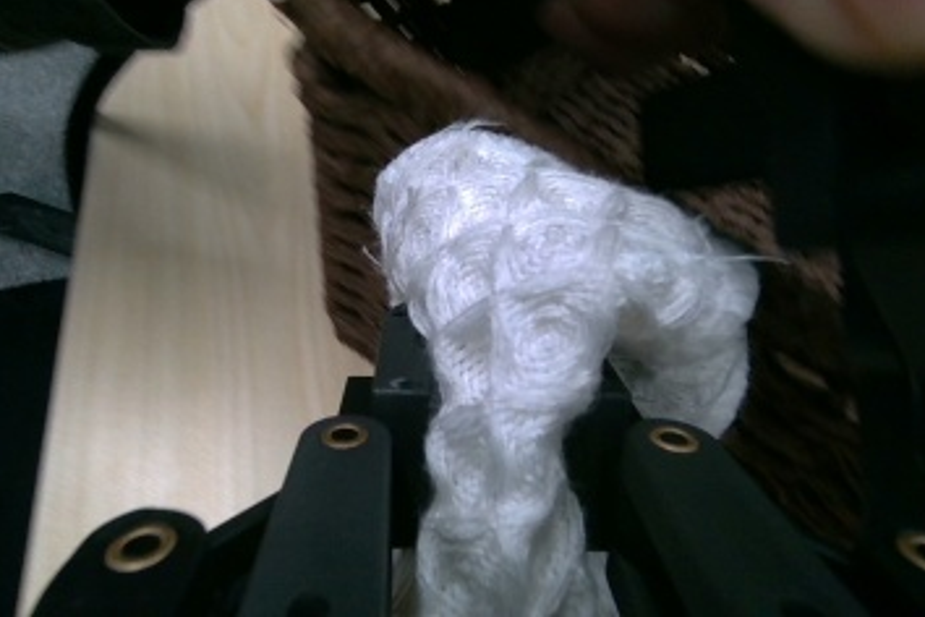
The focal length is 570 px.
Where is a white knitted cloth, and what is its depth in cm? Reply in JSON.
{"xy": [552, 270], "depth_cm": 6.9}
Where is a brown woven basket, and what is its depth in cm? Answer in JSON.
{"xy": [385, 92], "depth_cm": 11.0}
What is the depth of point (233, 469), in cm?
17.5
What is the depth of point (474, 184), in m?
0.075
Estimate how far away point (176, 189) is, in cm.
23.3
